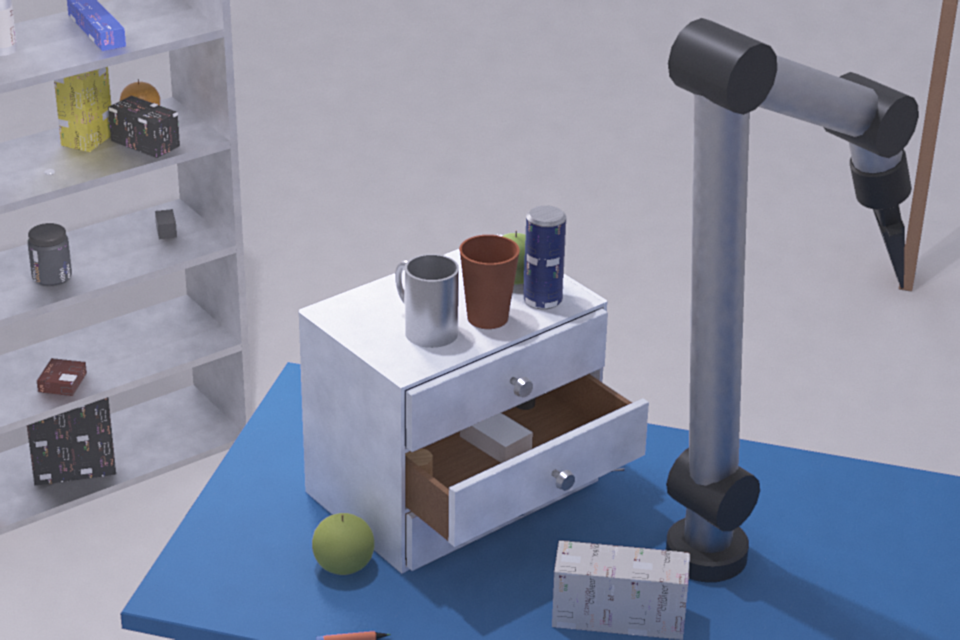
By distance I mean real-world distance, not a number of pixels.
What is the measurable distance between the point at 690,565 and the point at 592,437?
0.708 ft

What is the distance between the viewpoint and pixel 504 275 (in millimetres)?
2501

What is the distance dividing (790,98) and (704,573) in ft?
2.196

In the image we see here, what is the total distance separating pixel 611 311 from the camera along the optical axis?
4656mm

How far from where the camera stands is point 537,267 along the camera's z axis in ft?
8.388

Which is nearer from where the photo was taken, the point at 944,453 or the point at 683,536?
the point at 683,536

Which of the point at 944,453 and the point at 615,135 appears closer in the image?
the point at 944,453

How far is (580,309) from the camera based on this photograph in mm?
2595

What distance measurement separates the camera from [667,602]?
2.453 meters

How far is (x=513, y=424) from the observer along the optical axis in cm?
264.7

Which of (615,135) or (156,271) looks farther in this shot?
(615,135)

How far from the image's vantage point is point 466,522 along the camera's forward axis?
8.078 ft

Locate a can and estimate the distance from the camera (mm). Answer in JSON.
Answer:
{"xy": [544, 257], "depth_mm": 2546}

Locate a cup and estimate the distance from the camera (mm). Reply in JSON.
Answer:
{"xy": [488, 278], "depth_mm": 2497}

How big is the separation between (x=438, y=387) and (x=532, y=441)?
258 millimetres

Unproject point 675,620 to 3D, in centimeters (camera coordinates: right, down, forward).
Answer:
(24.9, 38.3, 246.7)

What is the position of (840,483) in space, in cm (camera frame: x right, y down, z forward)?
(51.6, 23.4, 277.3)

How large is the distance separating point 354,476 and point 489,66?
3387 millimetres

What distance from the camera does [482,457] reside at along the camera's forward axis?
8.634 feet
